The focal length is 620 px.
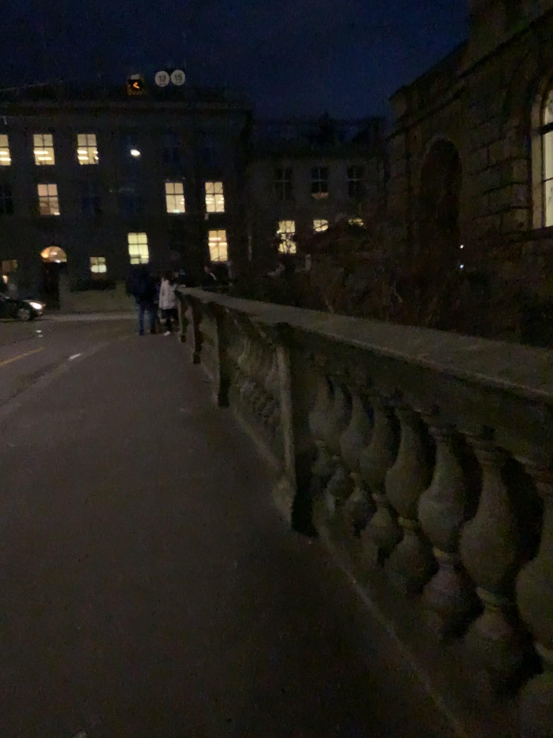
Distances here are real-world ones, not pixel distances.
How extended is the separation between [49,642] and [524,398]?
1.92m

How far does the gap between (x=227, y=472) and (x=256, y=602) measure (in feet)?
5.34

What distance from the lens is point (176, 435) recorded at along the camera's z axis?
195 inches

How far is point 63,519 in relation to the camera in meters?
3.42

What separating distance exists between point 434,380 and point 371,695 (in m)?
0.96

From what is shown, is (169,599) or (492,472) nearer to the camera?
(492,472)

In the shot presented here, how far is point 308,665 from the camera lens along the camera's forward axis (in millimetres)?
1988

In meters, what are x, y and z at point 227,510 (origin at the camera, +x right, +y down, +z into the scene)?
(-0.26, 0.81, 3.36)

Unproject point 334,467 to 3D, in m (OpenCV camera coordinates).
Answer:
(0.27, 0.49, 2.85)

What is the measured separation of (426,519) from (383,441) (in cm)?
42

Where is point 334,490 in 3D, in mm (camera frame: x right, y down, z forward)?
(270, 592, 2834)

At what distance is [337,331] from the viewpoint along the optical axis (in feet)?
7.25

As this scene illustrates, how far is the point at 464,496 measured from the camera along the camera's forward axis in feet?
5.88

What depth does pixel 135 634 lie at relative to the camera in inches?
88.5

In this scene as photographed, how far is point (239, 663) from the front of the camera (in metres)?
2.03

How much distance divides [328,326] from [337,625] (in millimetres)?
1089

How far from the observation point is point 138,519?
332cm

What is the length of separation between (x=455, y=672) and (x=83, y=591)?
5.16 ft

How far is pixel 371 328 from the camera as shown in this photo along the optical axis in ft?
6.81
